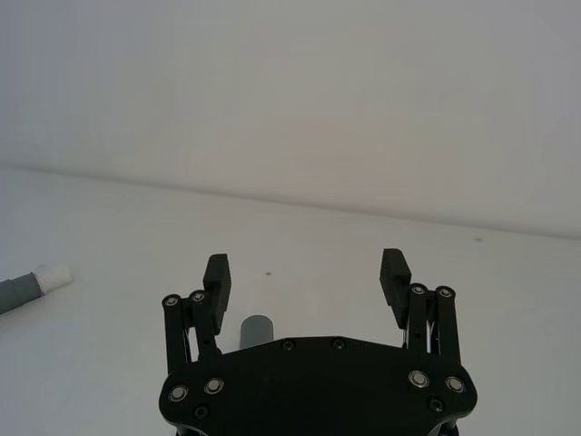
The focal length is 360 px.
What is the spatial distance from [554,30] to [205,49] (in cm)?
38.6

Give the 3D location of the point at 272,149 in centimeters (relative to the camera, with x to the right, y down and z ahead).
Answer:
(-2.7, -9.5, 49.5)

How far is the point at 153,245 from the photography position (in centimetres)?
43.2

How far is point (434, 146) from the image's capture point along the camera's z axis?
0.436 meters

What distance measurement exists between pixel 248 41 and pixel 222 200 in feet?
0.723

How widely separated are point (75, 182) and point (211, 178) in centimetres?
21.9

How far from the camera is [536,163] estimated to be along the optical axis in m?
0.418

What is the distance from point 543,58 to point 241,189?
40.2cm

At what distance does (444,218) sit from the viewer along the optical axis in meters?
0.472

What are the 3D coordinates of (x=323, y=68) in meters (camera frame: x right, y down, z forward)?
(0.037, -0.177, 0.421)

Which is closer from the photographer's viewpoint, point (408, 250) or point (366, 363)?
point (366, 363)

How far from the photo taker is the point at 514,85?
0.388 meters

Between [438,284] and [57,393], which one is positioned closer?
[57,393]

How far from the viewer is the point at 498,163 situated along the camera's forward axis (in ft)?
1.404

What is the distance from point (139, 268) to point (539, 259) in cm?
45.1

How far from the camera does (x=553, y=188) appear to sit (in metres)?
0.424

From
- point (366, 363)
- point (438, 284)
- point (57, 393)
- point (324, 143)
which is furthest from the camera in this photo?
point (324, 143)

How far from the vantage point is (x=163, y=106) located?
0.509 metres

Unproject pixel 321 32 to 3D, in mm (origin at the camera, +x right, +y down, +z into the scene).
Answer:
(33, -210, 402)

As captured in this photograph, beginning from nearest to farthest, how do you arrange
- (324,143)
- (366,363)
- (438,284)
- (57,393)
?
(366,363) < (57,393) < (438,284) < (324,143)

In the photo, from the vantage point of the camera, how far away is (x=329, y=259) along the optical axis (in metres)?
0.416

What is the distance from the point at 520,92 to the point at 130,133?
526mm

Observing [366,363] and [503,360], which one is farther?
[503,360]
